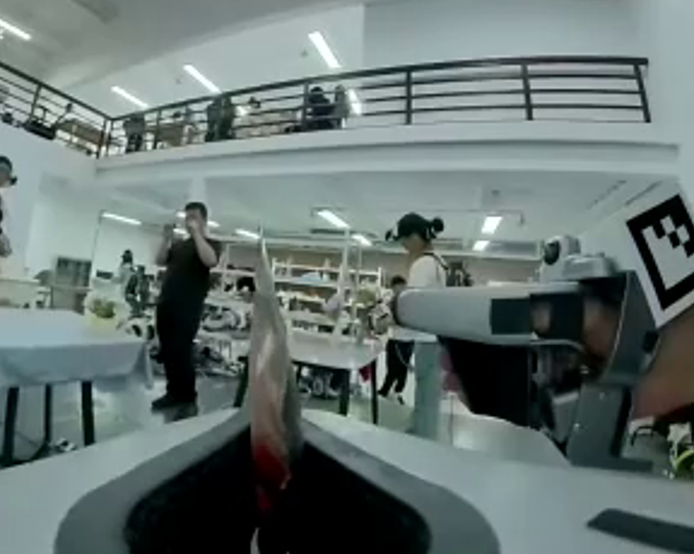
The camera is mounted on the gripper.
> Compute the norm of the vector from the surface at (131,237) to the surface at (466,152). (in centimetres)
~636.5cm
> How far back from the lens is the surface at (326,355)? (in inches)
Approximately 83.9in.
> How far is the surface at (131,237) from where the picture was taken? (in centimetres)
About 659.5cm from the camera.
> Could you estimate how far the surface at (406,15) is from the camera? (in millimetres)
I'd say 4609mm.
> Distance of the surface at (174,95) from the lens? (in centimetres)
It's 715.3cm away.
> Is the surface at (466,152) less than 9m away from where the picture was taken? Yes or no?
Yes
